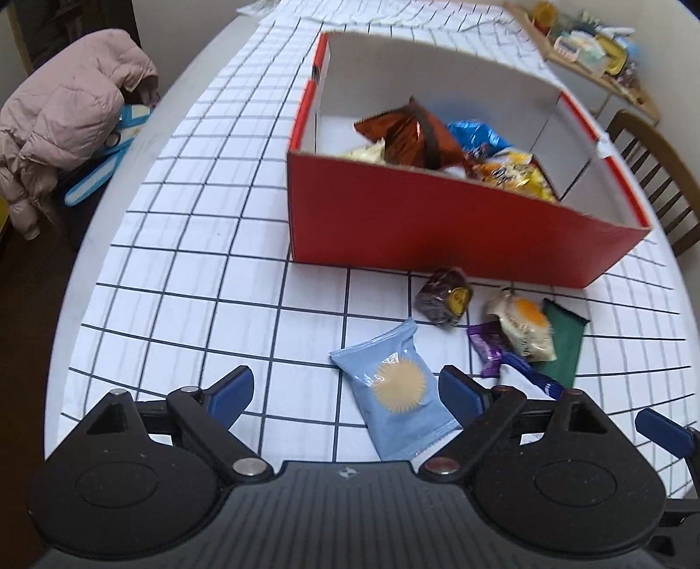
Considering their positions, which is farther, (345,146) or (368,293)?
(345,146)

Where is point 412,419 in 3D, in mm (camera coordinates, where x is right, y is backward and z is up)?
(42, -192, -80)

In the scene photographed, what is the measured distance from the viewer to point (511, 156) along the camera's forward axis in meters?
0.280

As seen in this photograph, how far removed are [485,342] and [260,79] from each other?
0.421 m

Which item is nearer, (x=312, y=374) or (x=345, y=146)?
(x=312, y=374)

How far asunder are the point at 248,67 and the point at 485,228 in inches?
16.79

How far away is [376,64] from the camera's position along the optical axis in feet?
0.909

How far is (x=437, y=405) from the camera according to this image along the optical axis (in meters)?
0.198

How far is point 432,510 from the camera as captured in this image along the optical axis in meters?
0.047

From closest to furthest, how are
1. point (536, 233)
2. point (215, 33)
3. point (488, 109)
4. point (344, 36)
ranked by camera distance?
point (536, 233) → point (344, 36) → point (488, 109) → point (215, 33)

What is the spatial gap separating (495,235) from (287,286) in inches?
5.88

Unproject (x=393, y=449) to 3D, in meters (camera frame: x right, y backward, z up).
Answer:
(0.030, -0.188, -0.099)

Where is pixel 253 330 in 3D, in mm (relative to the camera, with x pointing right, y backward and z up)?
(-64, -220, -27)

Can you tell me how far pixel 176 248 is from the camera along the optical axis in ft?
0.796

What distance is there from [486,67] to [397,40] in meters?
0.100

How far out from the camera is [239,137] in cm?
30.9

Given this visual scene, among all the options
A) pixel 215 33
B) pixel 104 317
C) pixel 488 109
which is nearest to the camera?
pixel 104 317

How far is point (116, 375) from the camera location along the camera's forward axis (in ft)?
0.627

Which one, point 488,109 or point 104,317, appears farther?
point 488,109

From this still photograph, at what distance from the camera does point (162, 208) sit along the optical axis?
0.259 metres

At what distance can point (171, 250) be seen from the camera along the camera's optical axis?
24.2cm

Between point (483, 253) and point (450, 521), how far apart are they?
0.203m

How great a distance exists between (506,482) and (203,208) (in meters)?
0.286
